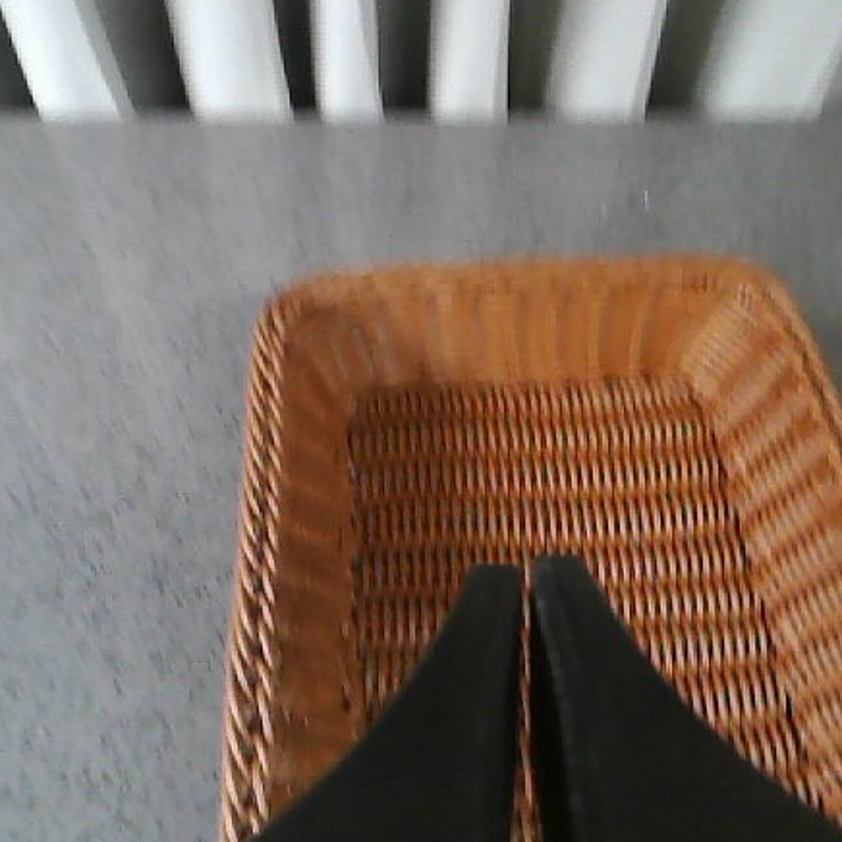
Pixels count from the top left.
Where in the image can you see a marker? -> Not in view.
Give a pixel on an empty brown wicker basket, and its distance along the optical axis in inches. -> [296, 539], 14.5 in
